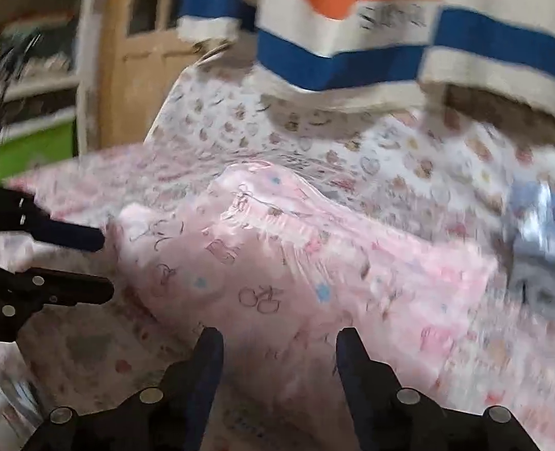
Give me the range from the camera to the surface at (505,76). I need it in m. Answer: 0.30 m
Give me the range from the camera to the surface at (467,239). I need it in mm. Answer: 349 mm
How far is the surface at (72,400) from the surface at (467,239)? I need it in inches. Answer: 17 in
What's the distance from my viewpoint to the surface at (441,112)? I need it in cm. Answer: 42 cm
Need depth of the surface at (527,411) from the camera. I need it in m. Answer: 0.13 m
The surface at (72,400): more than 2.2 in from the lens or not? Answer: yes
